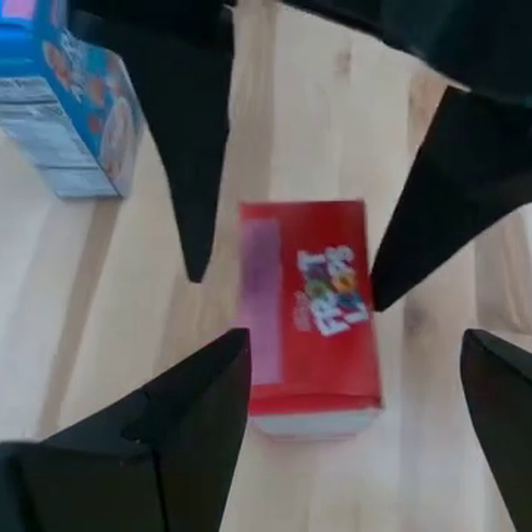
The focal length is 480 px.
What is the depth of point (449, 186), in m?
0.14
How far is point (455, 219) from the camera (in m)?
0.14
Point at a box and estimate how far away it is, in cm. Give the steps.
Location: (306, 315)
Edges: (243, 325), (371, 313)
Apparent span = sqrt((371 - 243)^2 + (325 - 313)^2) = 129 px
Real span: about 4.0 cm
Depth = focal length * real span / apparent span = 480 * 4.0 / 129 = 14.9 cm
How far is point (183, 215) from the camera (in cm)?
12.5
